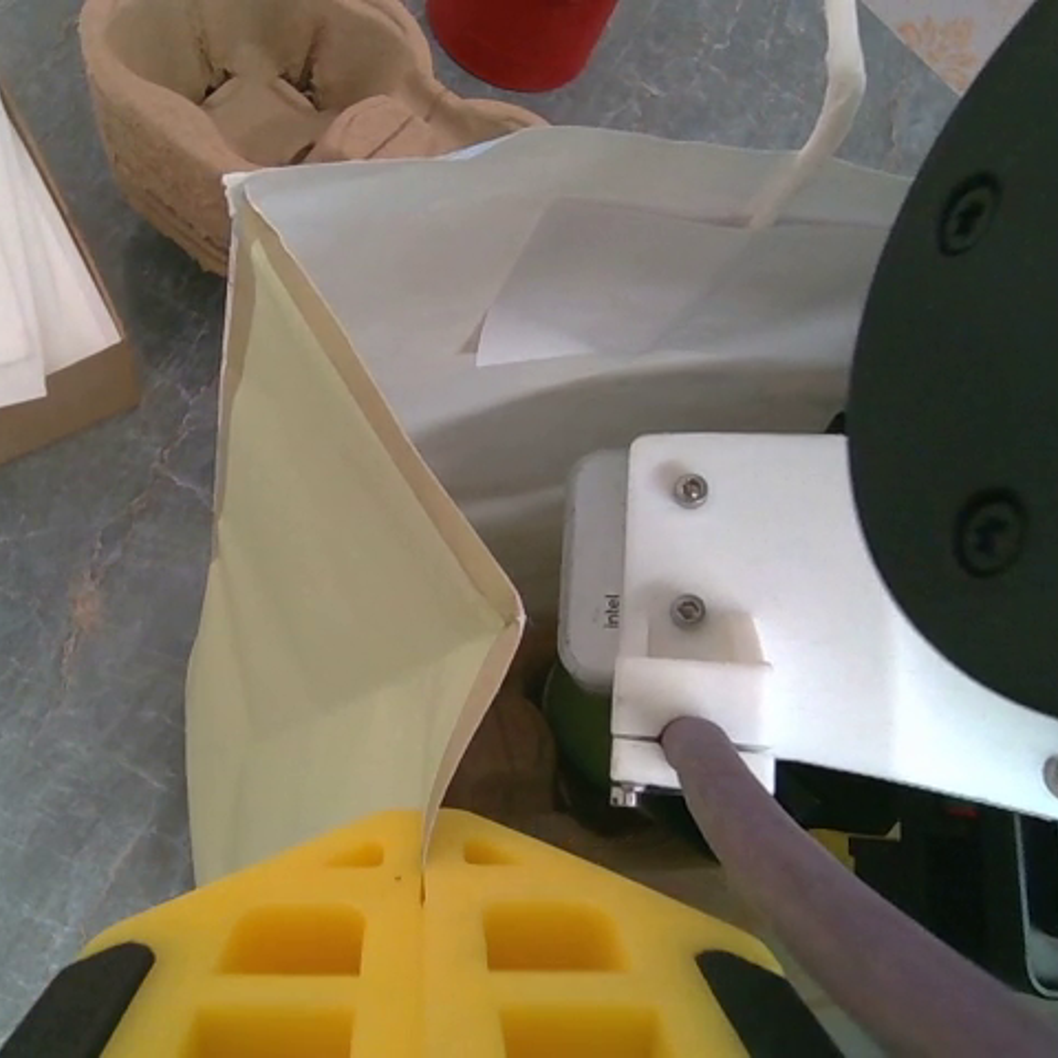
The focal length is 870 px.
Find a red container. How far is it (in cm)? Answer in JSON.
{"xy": [525, 45], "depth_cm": 41.2}
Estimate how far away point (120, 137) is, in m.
0.295
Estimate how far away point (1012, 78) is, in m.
0.068
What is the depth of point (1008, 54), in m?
0.069
